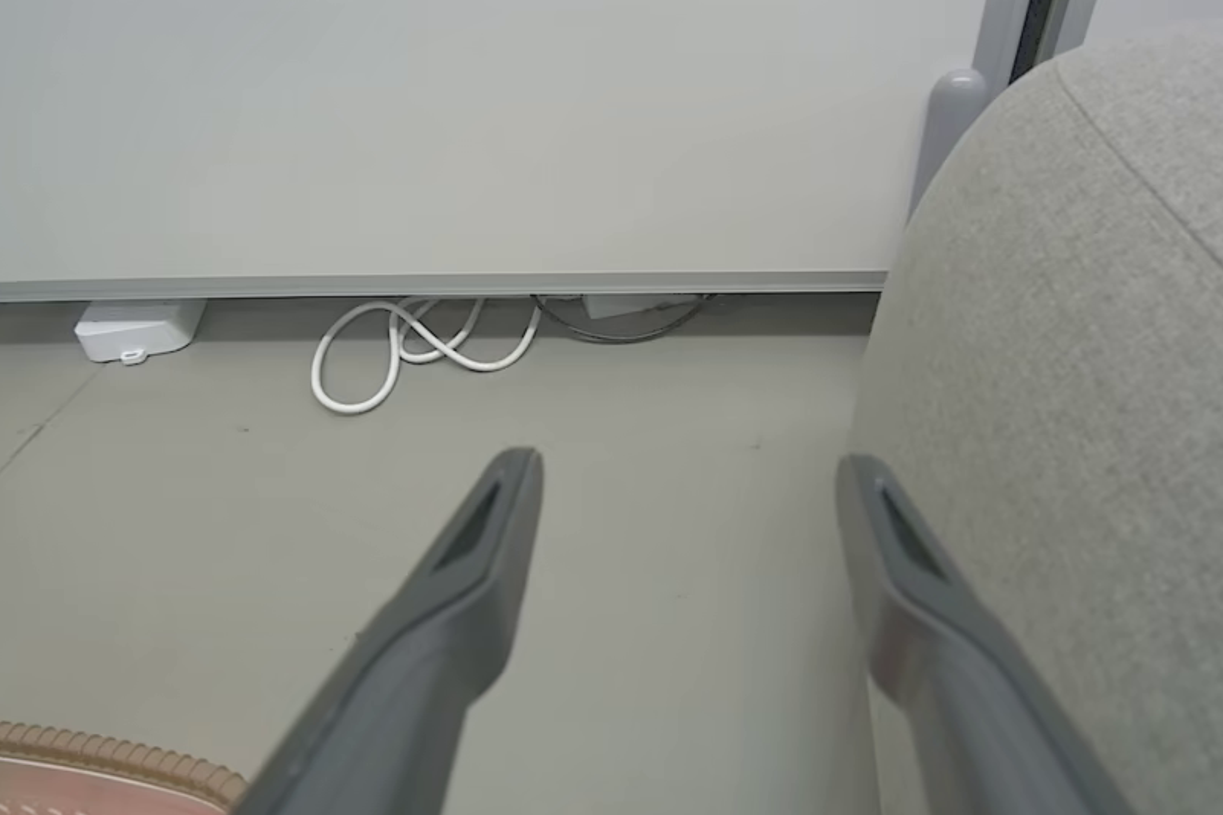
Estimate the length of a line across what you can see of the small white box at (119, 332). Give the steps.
Real size ~ 10.3 cm
Opposite edges: (74, 332), (194, 332)
Size in the image = 194 - 74 = 120 px
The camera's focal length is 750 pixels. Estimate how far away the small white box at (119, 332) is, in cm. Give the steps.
Depth = focal length * real size / size in the image = 750 * 10.3 / 120 = 64.4 cm
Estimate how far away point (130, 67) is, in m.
0.518
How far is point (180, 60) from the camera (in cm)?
51.5
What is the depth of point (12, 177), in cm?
57.5
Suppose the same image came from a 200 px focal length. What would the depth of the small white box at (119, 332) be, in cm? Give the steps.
Depth = focal length * real size / size in the image = 200 * 10.3 / 120 = 17.2 cm
